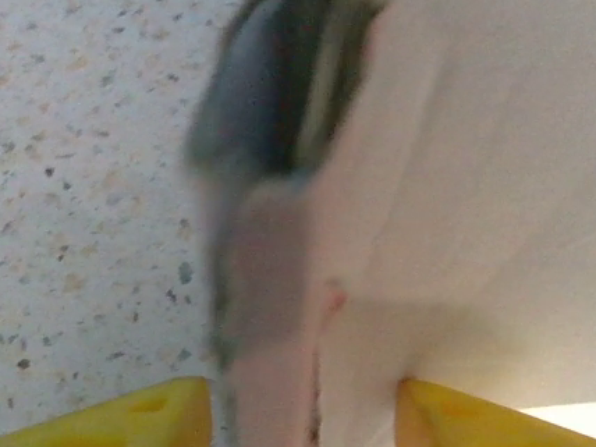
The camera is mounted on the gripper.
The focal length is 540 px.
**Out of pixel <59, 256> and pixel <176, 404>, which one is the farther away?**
Pixel <59, 256>

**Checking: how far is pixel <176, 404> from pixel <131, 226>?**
0.066 metres

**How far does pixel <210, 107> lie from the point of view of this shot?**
0.148 metres

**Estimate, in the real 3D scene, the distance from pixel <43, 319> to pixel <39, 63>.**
0.065 metres

